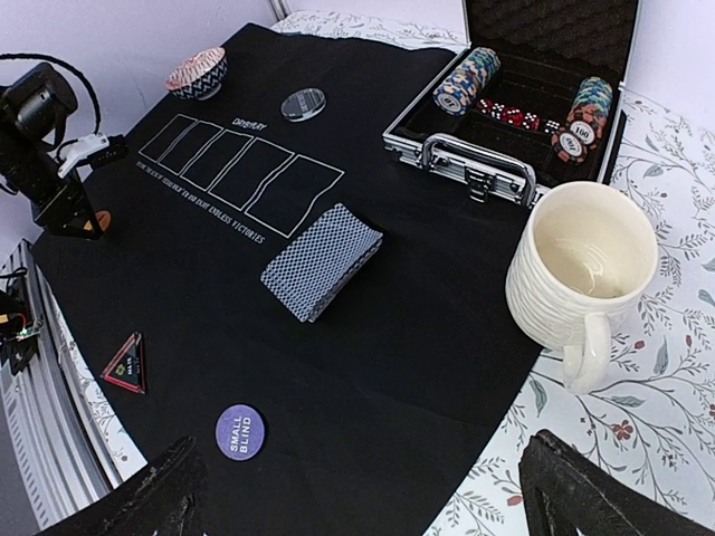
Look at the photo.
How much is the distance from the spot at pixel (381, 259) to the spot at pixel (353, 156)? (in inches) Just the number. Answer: 5.3
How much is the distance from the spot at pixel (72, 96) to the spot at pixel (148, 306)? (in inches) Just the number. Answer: 9.9
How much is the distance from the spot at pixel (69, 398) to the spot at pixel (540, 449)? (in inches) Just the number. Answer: 18.9
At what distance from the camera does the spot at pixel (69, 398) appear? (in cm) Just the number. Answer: 34.2
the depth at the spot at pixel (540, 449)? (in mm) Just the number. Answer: 87
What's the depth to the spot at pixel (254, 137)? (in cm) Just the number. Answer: 46.3
